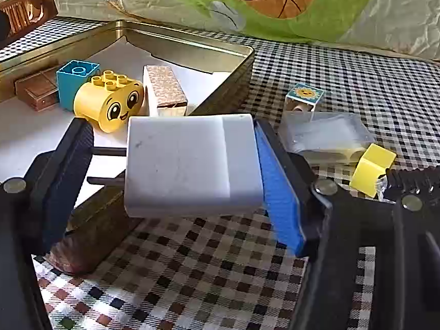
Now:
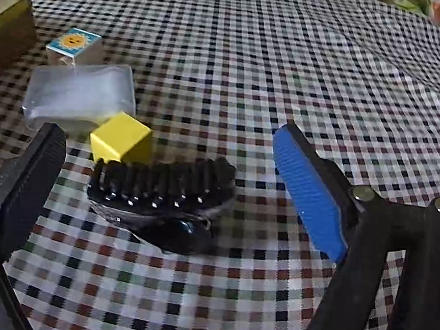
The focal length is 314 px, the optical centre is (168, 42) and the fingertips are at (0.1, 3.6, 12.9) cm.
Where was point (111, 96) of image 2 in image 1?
[352, 135]
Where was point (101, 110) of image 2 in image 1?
[349, 145]
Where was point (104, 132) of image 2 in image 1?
[369, 155]
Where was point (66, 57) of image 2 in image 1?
[305, 105]
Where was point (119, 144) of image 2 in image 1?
[382, 163]
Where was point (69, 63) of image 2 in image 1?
[307, 110]
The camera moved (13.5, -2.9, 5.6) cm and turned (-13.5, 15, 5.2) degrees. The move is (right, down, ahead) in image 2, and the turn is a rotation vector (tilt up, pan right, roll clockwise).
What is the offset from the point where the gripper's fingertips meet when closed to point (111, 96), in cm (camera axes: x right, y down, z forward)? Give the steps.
In image 1: (352, 135)
Lens distortion: too large to triangulate
Depth by eye ≈ 21.4 cm
Right of the camera = (x - centre x) * depth / focal length = (111 - 168) * 21.4 / 314 = -3.9 cm
Down from the camera = (y - centre y) * depth / focal length = (96 - 42) * 21.4 / 314 = 3.7 cm
From the fingertips = (right, down, depth) - fingertips = (-3.9, 3.7, 21.4) - (0.1, 3.6, 12.9) = (-4.0, 0.1, 8.5) cm
Would closing now pinch that exact spot? no
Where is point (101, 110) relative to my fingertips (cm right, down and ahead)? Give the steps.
In image 1: (349, 145)
Lens distortion: too large to triangulate
Depth by eye ≈ 20.4 cm
Right of the camera ≈ -4.5 cm
Down from the camera ≈ 4.6 cm
From the fingertips = (right, down, depth) - fingertips = (-4.5, 4.6, 20.4) - (0.1, 3.6, 12.9) = (-4.6, 1.0, 7.5) cm
Would closing now pinch that exact spot? no
